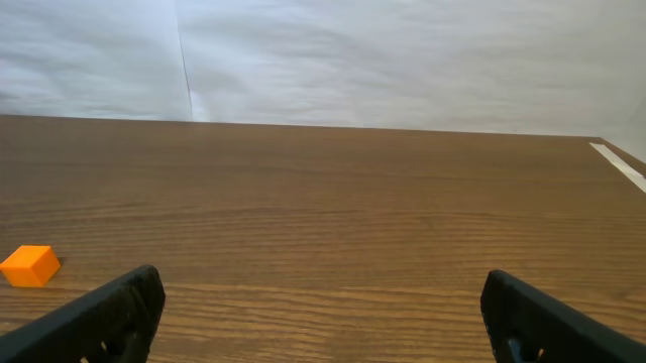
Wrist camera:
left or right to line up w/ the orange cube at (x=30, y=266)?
left

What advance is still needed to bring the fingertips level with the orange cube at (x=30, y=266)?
14.1 centimetres

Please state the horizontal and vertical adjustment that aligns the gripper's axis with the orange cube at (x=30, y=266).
left: 25.8 centimetres; down: 12.6 centimetres

